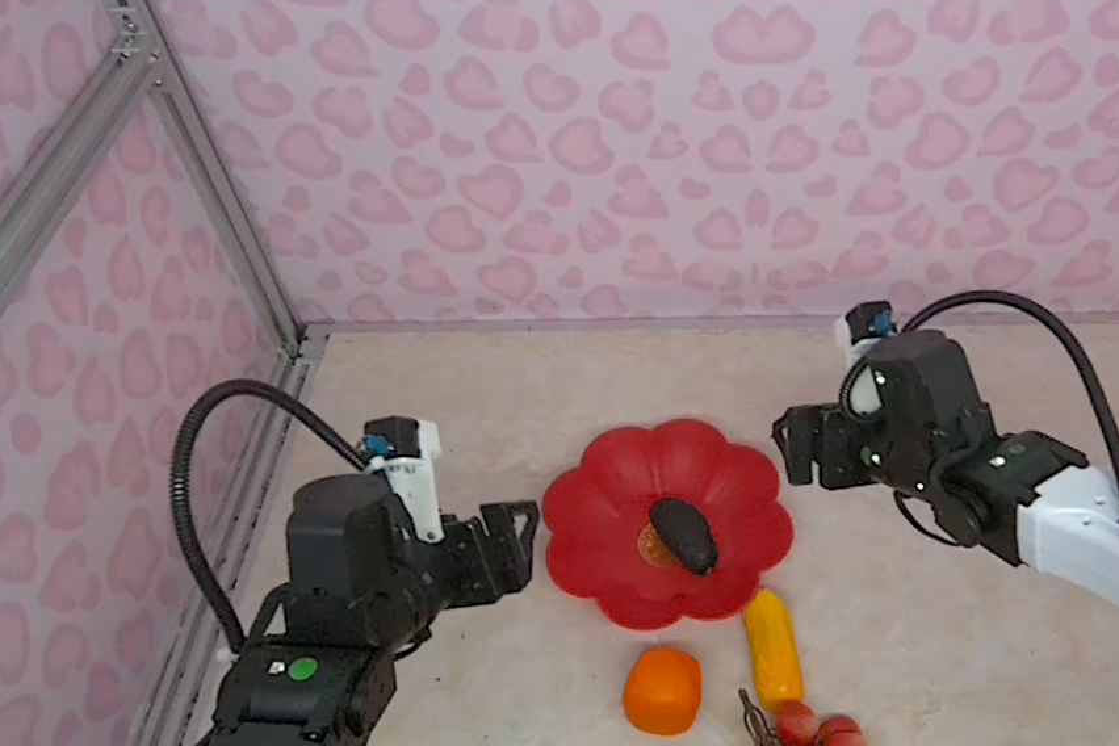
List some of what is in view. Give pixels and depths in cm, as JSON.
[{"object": "left aluminium frame post", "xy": [135, 20], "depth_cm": 92.2}]
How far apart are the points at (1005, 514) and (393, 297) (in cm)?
88.0
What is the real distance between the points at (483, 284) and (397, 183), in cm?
17.0
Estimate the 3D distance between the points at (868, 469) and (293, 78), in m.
0.71
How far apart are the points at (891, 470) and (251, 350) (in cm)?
84.9
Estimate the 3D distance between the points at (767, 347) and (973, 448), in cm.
56.5
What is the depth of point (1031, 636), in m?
0.98
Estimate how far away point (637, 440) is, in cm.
106.4
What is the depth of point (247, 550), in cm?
105.6
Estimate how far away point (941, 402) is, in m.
0.67
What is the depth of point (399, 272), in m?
1.21
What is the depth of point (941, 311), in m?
0.75
